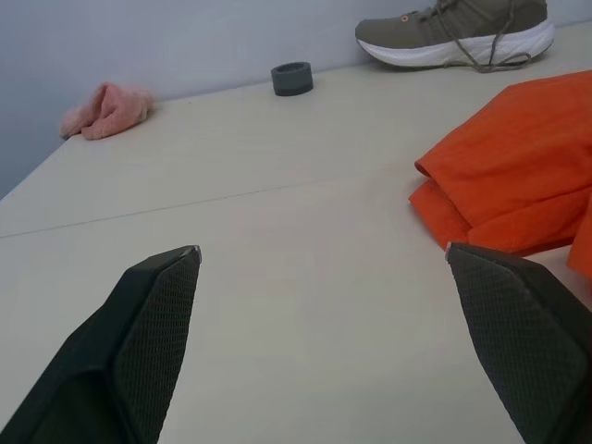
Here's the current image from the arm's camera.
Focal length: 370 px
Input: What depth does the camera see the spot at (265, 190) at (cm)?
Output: 33.7
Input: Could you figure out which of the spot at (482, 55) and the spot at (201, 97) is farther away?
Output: spot at (201, 97)
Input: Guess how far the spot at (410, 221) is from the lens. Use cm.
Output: 26.6
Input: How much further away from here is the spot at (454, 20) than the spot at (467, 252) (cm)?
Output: 40.6
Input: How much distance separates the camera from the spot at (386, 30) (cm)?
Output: 54.0
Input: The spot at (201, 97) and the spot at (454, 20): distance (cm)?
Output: 40.7
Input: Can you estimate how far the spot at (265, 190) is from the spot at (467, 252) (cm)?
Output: 25.7
